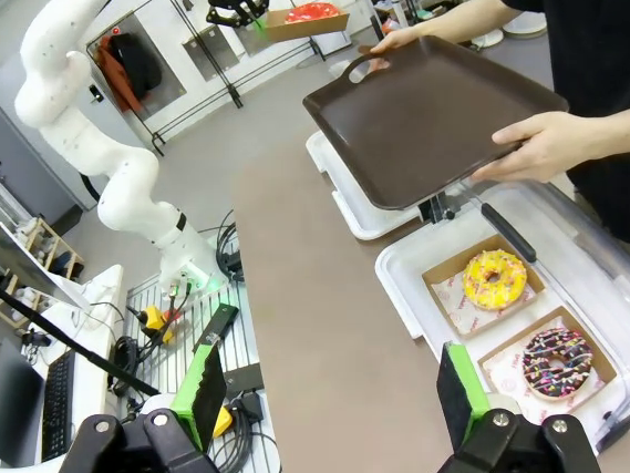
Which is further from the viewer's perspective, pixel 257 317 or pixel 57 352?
pixel 57 352

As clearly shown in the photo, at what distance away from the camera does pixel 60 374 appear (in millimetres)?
993

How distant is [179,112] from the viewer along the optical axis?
4.10 meters

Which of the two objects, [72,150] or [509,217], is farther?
[72,150]

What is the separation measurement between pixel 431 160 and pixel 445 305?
0.715ft

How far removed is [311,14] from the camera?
60.2 cm

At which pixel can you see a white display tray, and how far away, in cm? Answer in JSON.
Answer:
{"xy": [400, 269], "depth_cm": 65.3}

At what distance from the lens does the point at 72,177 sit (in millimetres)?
3921

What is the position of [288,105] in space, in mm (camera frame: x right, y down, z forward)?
(-237, -1171, 3472)

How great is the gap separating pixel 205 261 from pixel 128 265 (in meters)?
2.01

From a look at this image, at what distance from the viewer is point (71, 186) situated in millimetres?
3968

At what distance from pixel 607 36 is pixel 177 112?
14.186 ft

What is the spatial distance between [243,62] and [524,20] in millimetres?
2819

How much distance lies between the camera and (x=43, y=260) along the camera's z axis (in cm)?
272.2

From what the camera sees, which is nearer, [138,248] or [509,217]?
[509,217]

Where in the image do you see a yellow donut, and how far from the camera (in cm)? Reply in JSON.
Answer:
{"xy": [494, 278], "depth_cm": 54.2}

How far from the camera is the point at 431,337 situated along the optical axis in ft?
1.80

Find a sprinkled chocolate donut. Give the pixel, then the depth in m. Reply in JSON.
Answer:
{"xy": [556, 363], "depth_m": 0.412}

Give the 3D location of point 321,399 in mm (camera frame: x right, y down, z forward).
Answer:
(10, 244, 571)

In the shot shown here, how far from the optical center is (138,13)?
333.8 centimetres
